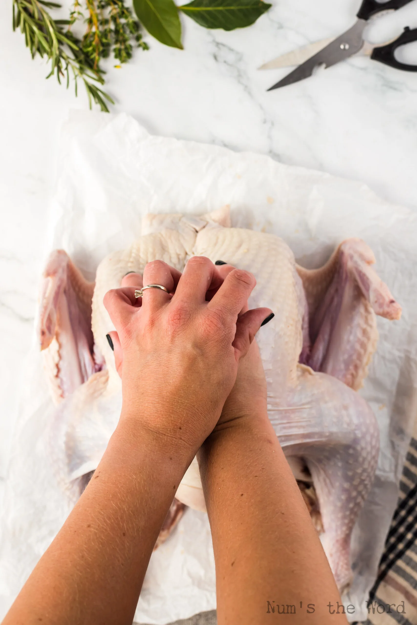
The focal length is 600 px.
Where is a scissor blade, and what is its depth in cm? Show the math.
Position in the image: (327, 54)
Edge pixels: (269, 90), (365, 26)
Span in the image = √((365 − 269)² + (90 − 26)²) = 115 px
True span ≈ 11.6 cm
Distance = focal length × true span / span in the image = 600 × 11.6 / 115 = 60.5 cm
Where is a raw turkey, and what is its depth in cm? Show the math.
Position in the image: (289, 353)
Edge pixels: (42, 309), (370, 409)
Span in the image = √((370 − 42)² + (409 − 309)²) = 343 px
True span ≈ 29.4 cm
Distance = focal length × true span / span in the image = 600 × 29.4 / 343 = 51.4 cm
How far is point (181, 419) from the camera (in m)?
0.349
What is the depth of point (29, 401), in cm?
57.7
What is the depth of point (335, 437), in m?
0.477
